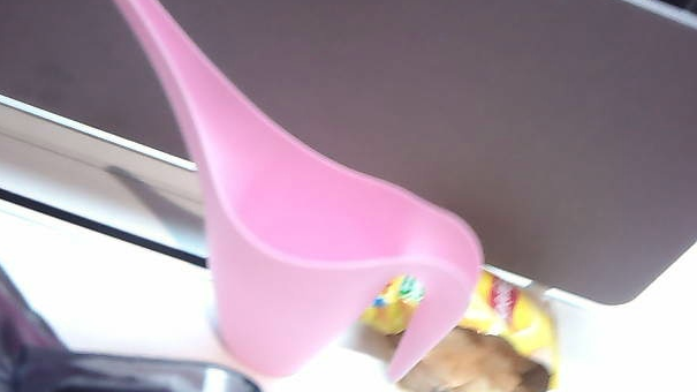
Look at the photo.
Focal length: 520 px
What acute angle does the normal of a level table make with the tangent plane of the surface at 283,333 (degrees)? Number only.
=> 9
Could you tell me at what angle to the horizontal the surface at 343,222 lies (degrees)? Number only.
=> 64
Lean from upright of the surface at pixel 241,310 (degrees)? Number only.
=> 7
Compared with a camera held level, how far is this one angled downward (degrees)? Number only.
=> 37
